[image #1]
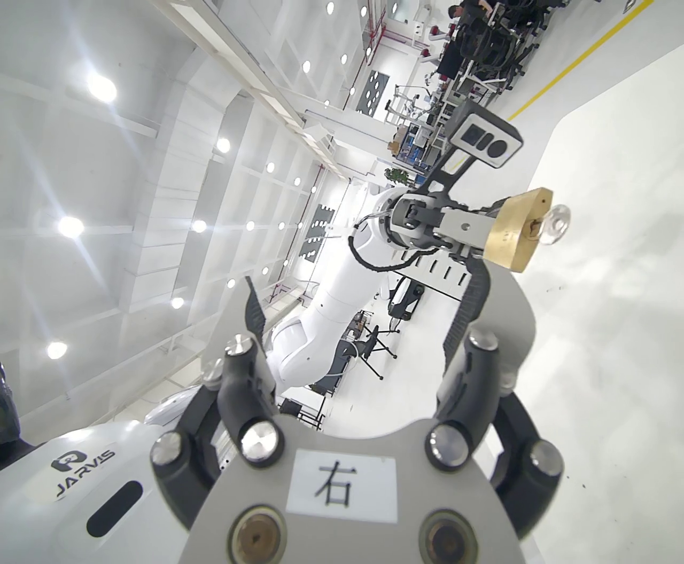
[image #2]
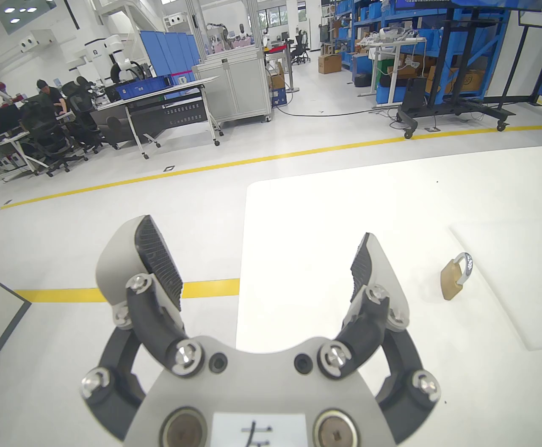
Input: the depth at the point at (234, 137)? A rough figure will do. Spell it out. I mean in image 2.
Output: two hundred sixty-nine centimetres
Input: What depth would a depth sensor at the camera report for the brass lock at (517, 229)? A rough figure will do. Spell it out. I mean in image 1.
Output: fourteen centimetres
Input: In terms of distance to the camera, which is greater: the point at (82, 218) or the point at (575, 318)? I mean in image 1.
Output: the point at (82, 218)
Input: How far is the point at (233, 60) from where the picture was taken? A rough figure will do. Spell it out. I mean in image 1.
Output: two hundred eighty-nine centimetres
